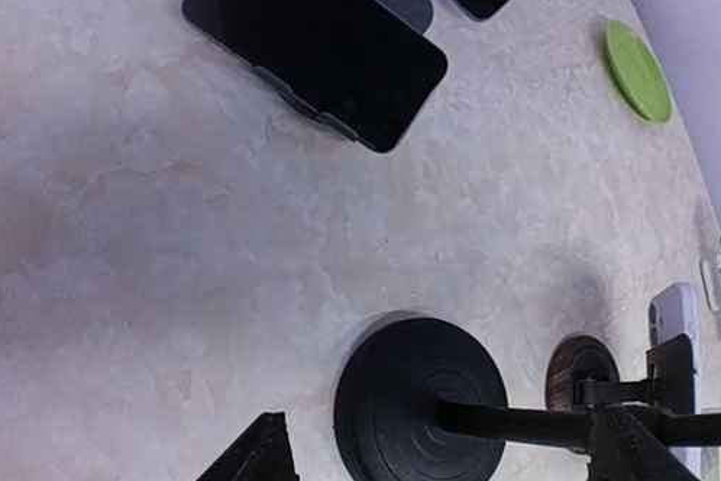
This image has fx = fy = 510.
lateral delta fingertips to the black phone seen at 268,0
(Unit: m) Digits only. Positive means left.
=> 0.089
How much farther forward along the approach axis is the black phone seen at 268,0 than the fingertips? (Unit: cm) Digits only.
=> 20.5
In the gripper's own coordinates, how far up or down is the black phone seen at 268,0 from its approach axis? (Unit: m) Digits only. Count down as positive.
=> -0.064
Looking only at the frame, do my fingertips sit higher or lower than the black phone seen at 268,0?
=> lower
